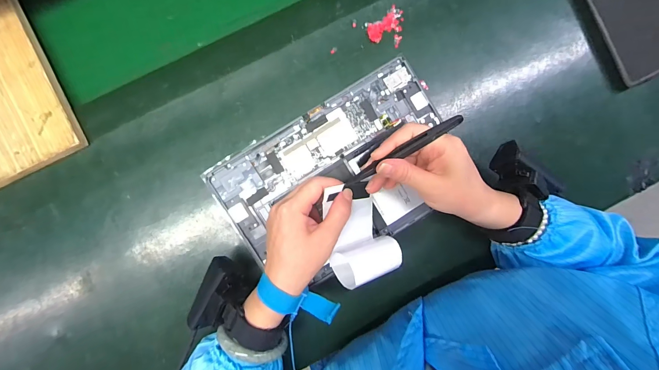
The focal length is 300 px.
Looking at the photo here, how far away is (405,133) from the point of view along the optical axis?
0.26 meters

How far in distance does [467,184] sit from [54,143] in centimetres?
42.5

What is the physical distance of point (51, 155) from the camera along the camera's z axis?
12.97 inches

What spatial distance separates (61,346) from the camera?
34.9 cm

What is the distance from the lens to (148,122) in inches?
13.65

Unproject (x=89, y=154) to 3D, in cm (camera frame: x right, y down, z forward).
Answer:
(-27.5, -3.5, 34.7)

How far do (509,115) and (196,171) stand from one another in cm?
38.1

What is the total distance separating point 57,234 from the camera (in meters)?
0.35

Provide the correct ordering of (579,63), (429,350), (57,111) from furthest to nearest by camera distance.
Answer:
(579,63), (57,111), (429,350)

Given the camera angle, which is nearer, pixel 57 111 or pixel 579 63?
pixel 57 111

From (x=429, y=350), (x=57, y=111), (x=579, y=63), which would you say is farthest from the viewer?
(x=579, y=63)

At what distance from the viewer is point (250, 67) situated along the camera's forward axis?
0.35 metres

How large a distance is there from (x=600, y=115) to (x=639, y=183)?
0.10 metres

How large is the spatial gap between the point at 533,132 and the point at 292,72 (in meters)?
0.30

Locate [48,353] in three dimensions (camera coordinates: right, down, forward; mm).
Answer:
(-323, 194, 349)

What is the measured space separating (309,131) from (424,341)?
9.20 inches

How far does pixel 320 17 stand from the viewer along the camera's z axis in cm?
35.6

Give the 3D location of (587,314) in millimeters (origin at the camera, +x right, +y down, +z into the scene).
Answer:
(178, 90, 209)

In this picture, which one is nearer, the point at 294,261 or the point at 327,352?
the point at 294,261

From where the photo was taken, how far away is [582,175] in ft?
1.23

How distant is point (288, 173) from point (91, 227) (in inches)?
9.35

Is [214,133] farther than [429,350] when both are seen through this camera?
Yes

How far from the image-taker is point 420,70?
1.197 ft
